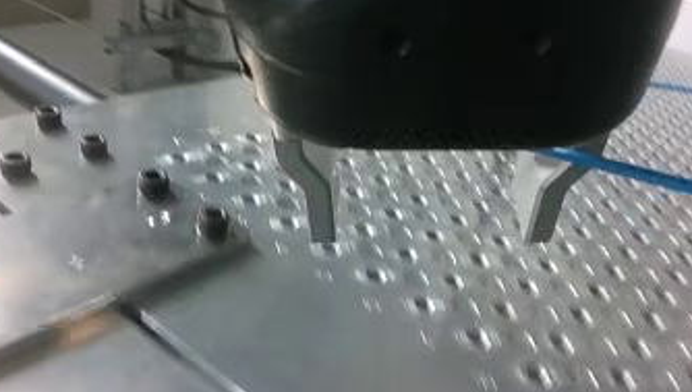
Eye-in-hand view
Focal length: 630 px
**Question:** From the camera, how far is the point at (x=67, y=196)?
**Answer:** around 22.4 centimetres

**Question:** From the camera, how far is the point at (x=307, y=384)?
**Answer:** around 16.5 centimetres

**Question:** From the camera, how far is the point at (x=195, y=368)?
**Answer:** around 16.4 centimetres

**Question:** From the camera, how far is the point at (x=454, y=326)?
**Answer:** around 19.7 centimetres

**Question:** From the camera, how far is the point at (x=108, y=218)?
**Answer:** around 20.7 centimetres

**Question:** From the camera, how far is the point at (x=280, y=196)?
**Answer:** around 25.0 centimetres

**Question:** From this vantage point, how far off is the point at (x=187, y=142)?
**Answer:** around 27.7 centimetres

